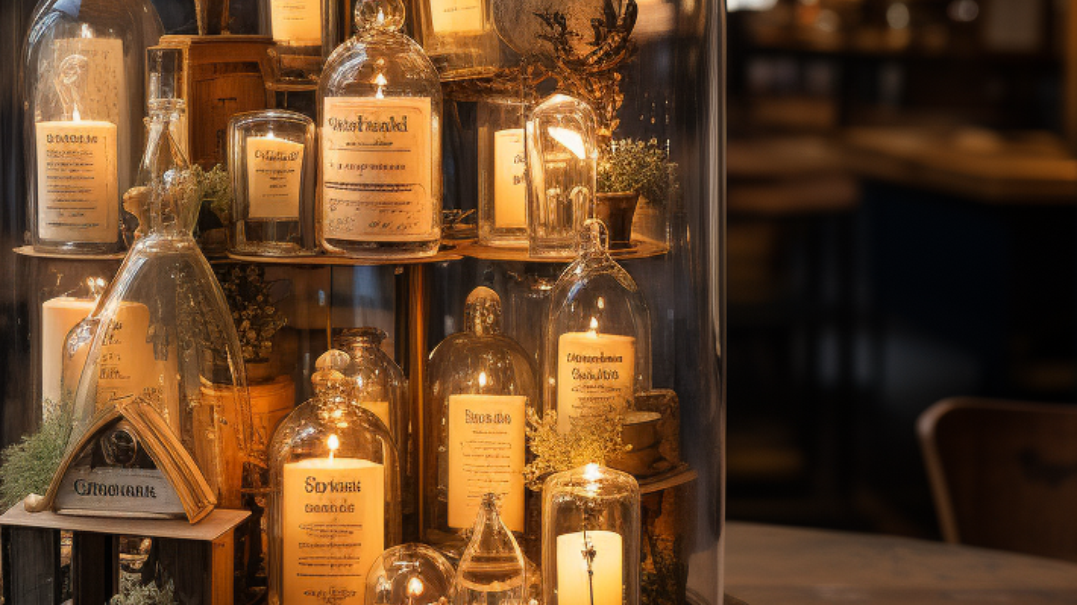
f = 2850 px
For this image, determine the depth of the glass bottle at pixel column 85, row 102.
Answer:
4.1 ft.
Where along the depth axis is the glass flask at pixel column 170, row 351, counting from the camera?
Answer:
3.9 ft.
